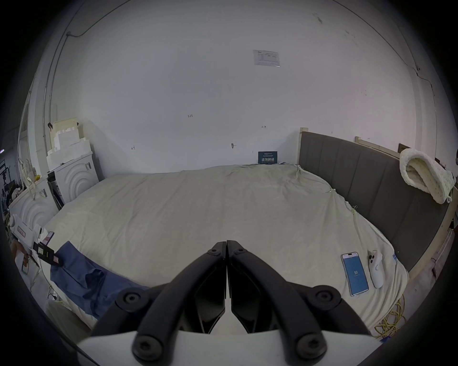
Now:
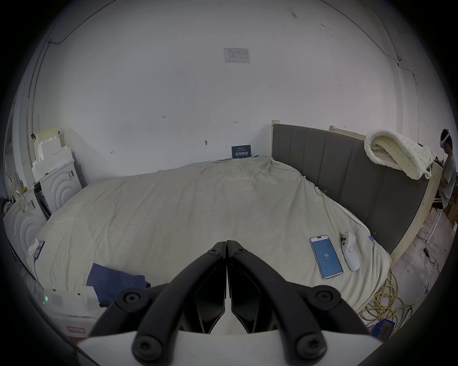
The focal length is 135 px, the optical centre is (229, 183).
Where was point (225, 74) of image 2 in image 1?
[254, 76]
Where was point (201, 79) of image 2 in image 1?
[230, 80]
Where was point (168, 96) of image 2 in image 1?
[195, 95]
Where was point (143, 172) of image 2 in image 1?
[165, 170]
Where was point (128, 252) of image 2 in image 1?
[149, 259]
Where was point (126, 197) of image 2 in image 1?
[147, 196]
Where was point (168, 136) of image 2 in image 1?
[193, 136]
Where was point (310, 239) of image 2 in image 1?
[342, 256]
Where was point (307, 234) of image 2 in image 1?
[338, 250]
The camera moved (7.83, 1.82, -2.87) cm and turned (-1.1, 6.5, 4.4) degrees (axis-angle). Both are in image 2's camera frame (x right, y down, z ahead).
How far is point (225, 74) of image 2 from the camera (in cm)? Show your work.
Match in image 1: (254, 76)
Lens distortion: too large to triangulate
Depth ≈ 90.2 cm
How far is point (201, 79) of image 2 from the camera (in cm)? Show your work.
Match in image 1: (230, 80)
Lens distortion: too large to triangulate
Depth ≈ 89.8 cm
